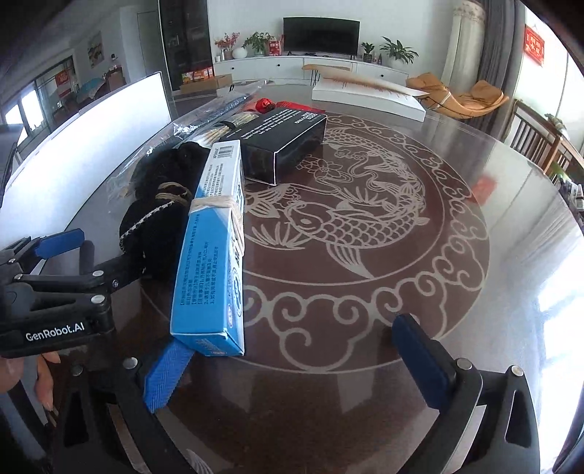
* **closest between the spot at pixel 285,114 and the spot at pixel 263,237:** The spot at pixel 263,237
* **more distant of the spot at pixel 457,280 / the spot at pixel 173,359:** The spot at pixel 457,280
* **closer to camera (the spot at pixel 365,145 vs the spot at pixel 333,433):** The spot at pixel 333,433
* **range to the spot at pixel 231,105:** 0.184 m
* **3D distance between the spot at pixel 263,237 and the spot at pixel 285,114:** 0.141 m
